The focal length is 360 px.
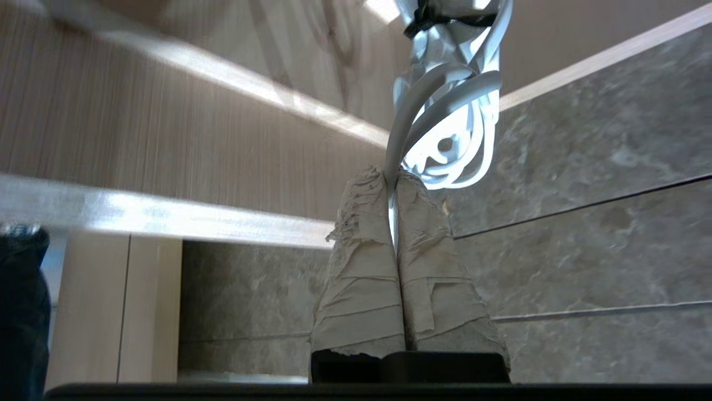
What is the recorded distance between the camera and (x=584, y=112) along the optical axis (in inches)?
12.68

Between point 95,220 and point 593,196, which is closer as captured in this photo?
point 95,220

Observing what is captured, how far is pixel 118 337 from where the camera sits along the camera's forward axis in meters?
0.717

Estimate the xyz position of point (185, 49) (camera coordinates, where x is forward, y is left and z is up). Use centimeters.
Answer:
(18.0, 8.8, 7.9)

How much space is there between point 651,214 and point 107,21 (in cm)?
37.1

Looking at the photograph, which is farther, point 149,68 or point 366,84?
point 366,84

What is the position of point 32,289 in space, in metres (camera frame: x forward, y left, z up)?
(1.346, 1.237, -0.315)

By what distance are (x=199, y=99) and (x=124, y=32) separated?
43mm

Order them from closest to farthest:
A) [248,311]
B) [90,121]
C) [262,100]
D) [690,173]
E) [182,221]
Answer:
1. [90,121]
2. [182,221]
3. [262,100]
4. [690,173]
5. [248,311]

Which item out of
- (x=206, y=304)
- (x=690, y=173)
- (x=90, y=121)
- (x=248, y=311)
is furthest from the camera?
(x=206, y=304)

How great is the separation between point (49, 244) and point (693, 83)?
1878mm

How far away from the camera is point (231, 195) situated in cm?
19.3

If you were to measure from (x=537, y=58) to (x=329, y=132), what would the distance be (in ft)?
0.490

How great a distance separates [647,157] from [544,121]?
90mm

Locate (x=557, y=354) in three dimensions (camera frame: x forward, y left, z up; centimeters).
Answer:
(30.8, -17.0, -12.8)

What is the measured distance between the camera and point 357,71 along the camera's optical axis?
28.0cm

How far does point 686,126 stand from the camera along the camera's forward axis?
0.894 feet

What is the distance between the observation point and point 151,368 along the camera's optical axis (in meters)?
0.593

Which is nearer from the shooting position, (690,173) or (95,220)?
(95,220)

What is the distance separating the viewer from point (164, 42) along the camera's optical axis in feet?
0.571

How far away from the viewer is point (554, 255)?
32.1 cm

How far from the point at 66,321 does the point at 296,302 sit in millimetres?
922

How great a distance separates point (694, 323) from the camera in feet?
0.830
